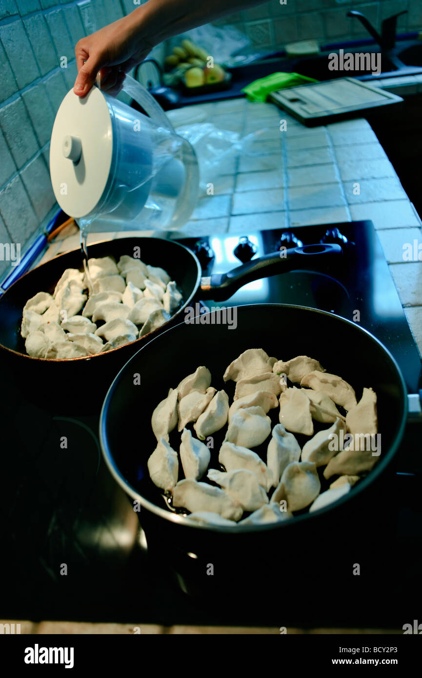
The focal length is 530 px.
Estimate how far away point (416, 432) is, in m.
0.470
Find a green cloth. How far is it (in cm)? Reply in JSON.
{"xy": [273, 85], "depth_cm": 127.9}
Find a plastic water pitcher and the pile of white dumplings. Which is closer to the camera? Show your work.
Plastic water pitcher: pixel (121, 163), depth: about 61.2 cm
Pile of white dumplings: pixel (253, 432), depth: about 46.0 cm
Depths: 46.0 < 61.2
Closer: pile of white dumplings
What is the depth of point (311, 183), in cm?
87.0
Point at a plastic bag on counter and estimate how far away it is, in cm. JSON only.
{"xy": [218, 147], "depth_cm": 105.7}
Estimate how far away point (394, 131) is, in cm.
108.7
